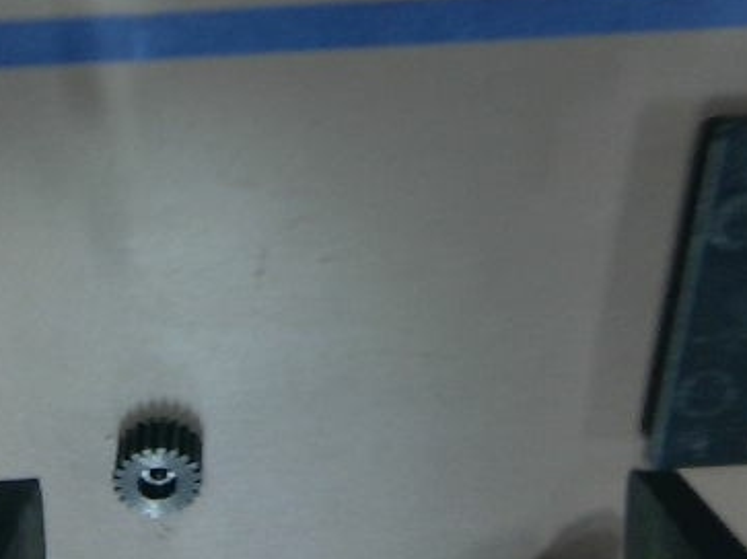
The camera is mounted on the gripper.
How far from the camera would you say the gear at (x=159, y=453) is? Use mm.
223 mm

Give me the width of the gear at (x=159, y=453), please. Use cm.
2.0 cm

